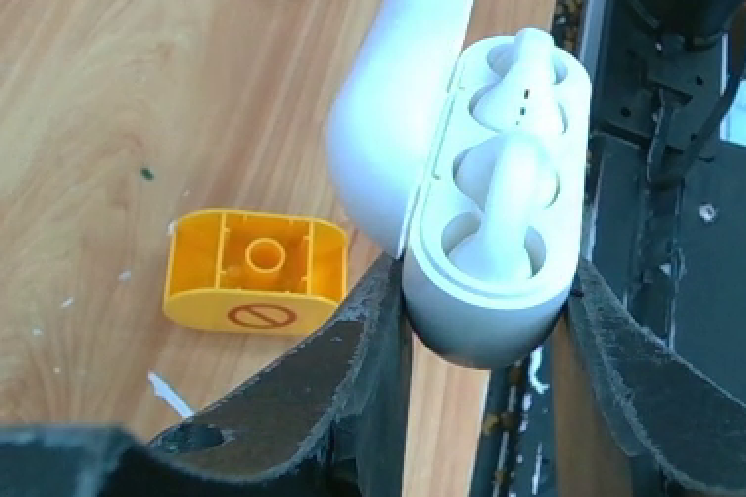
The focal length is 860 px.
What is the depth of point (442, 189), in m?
0.119
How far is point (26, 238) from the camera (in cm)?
31.1
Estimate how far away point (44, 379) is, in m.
0.290
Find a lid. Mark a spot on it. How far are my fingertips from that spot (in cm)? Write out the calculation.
Where the fingertips would meet: at (486, 271), depth ≈ 14.9 cm
Lid: at (388, 107), depth ≈ 11.2 cm
Forward = object depth - fingertip depth = 11.2 - 14.9 = -3.7 cm
Right of the fingertips ≈ -1.2 cm
Down from the fingertips ≈ -2.6 cm
Total distance = √(forward² + right² + down²) = √((-3.7)² + (-1.2)² + (-2.6)²) = 4.7 cm
